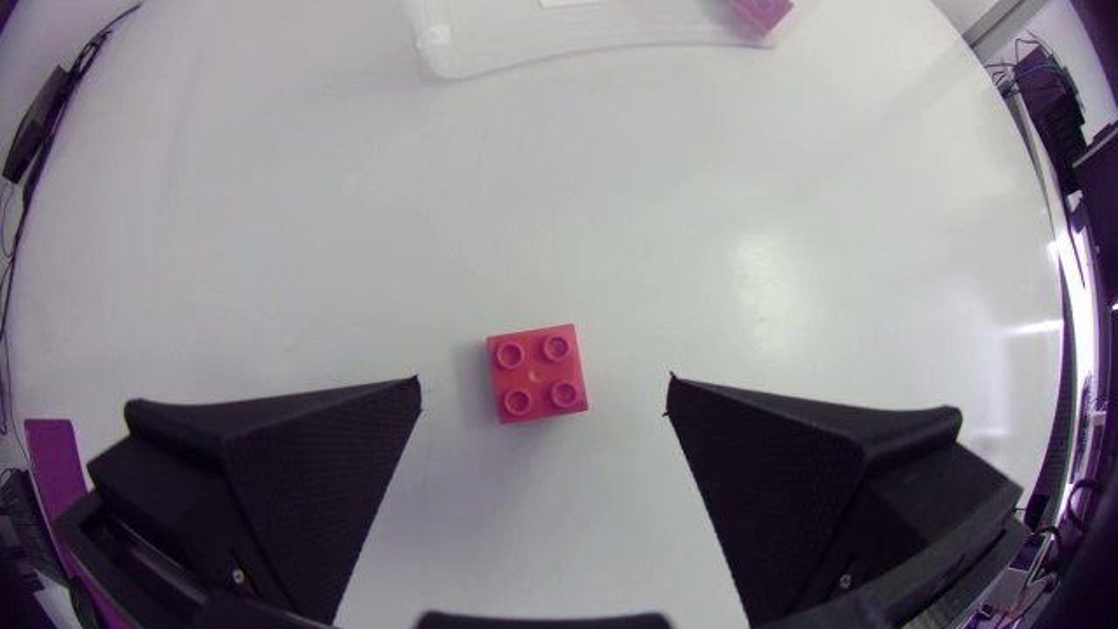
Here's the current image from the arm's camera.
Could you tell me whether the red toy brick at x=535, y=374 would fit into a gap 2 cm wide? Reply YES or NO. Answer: NO
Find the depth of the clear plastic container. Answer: The z-distance from the camera to the clear plastic container is 18.5 cm.
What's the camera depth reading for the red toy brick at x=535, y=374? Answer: The red toy brick at x=535, y=374 lies at roughly 14.0 cm from the camera.
